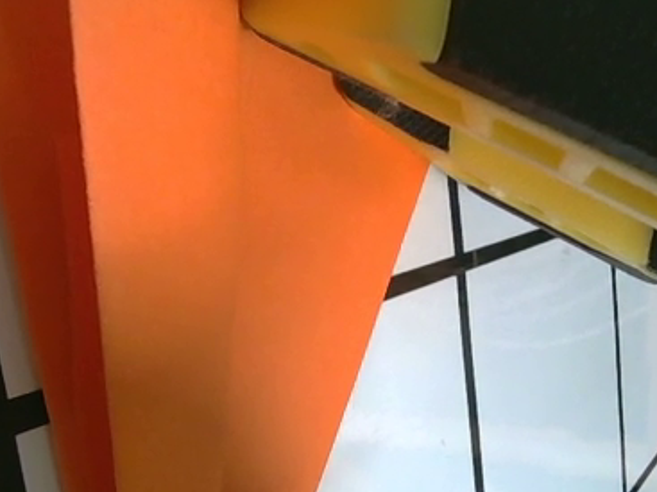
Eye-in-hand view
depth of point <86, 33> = 7.4 cm.
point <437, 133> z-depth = 10.4 cm.
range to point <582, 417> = 20.3 cm.
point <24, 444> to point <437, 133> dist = 6.8 cm.
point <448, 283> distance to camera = 14.5 cm.
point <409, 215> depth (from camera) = 13.1 cm.
